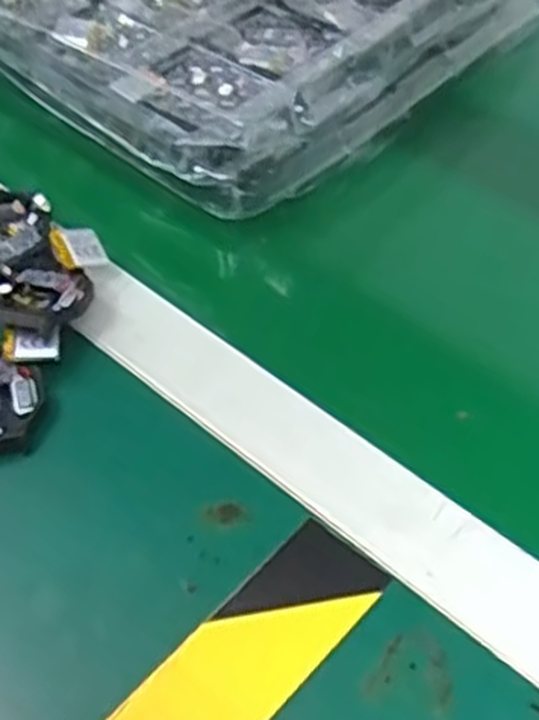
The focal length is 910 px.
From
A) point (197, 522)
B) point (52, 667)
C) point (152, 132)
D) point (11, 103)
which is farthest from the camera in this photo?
point (11, 103)

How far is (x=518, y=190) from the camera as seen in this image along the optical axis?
2.142 ft

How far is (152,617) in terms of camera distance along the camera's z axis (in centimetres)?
33.2

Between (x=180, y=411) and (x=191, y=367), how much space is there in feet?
0.092

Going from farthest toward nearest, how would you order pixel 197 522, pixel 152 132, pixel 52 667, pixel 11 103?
pixel 11 103 > pixel 152 132 > pixel 197 522 > pixel 52 667

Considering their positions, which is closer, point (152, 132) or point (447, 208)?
point (152, 132)

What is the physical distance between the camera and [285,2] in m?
0.513

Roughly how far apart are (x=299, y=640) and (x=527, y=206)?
42.7 cm

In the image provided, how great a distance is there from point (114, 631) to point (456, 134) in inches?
16.71

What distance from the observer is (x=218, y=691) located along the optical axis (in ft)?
1.032

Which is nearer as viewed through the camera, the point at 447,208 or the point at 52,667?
the point at 52,667

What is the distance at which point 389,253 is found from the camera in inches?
24.08

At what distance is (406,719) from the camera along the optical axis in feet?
1.021

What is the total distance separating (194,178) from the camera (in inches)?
17.25

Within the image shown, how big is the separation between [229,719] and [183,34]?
13.51 inches

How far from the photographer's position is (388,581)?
13.48 inches

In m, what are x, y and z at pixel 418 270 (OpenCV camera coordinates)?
(0.101, -0.061, 0.631)

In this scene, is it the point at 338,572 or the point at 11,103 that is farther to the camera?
the point at 11,103

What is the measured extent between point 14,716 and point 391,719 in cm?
12.9

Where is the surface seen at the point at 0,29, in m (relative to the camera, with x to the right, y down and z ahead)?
(-0.151, -0.186, 0.498)

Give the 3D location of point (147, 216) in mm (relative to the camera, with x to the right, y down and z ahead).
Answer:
(-76, -89, 557)

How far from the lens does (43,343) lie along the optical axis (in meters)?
0.396

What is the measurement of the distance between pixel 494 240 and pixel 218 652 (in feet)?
1.375
